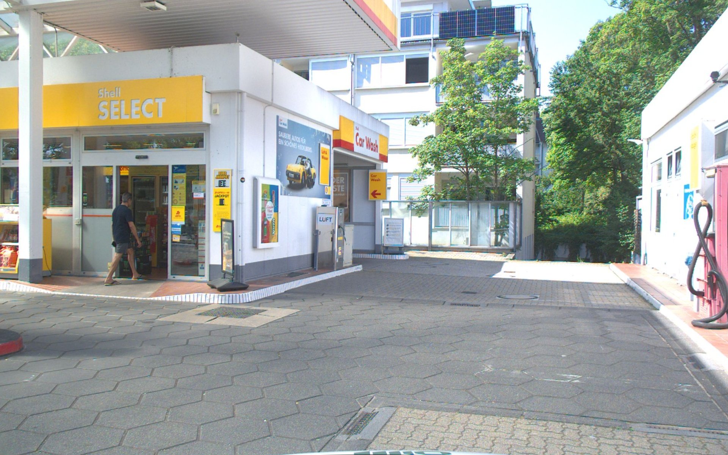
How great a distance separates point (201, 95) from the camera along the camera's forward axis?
36.5ft

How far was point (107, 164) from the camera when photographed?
1205 cm

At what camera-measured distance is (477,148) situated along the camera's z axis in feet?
81.5

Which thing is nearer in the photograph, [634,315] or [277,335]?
[277,335]

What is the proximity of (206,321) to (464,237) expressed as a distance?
18.2 meters

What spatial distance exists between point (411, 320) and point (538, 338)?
1856 mm

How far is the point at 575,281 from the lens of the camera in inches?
572

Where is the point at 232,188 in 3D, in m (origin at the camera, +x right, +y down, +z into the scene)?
(-2.52, -0.62, 11.25)

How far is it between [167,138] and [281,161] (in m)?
2.79

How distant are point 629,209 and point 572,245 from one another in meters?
8.87

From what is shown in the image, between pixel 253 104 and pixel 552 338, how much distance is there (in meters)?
7.29

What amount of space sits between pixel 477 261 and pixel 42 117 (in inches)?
513

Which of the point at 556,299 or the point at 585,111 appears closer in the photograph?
the point at 556,299

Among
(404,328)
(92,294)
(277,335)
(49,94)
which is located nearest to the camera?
(277,335)

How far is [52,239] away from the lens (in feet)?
40.7

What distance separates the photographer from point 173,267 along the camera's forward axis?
38.9 feet

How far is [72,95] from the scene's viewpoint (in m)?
11.9

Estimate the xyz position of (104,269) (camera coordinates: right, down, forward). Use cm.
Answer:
(-531, 86, 1224)

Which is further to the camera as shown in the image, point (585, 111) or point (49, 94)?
point (585, 111)

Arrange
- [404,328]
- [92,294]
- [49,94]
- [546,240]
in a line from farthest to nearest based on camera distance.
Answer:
[546,240] → [49,94] → [92,294] → [404,328]

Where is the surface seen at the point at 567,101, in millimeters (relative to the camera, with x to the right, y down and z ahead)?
(12227, -7182, 37808)

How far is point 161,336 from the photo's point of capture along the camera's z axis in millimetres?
7424

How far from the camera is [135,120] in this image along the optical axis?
11.5 meters
